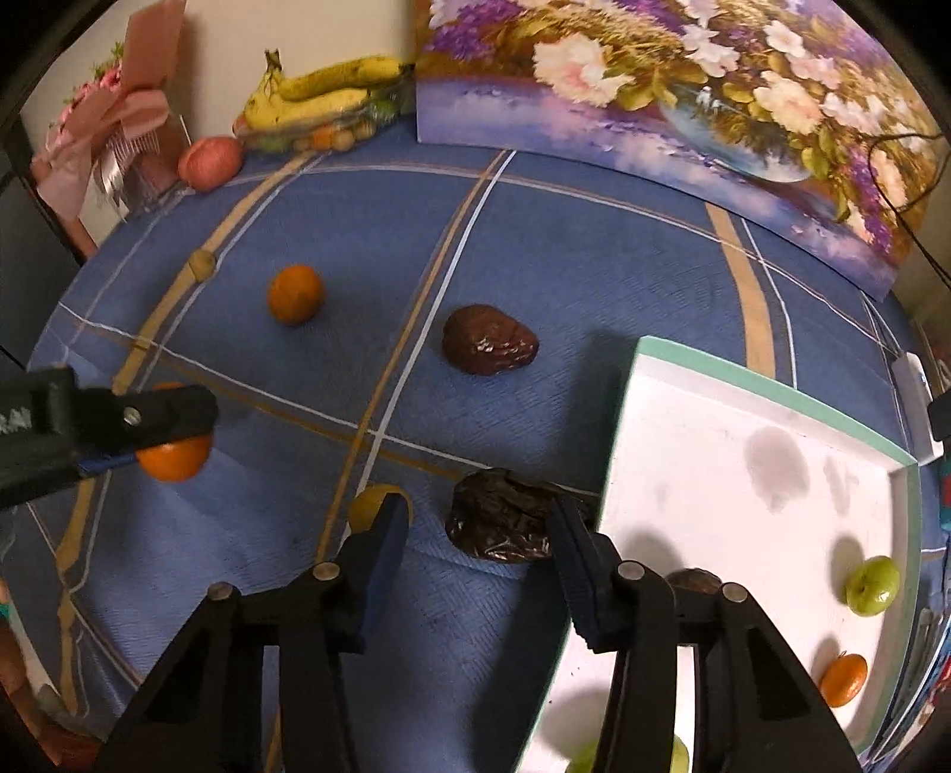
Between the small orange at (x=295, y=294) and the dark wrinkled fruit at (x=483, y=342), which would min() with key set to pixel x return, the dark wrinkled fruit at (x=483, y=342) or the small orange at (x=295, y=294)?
The small orange.

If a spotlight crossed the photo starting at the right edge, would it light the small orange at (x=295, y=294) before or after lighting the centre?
After.

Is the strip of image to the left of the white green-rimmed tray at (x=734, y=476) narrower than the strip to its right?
No.

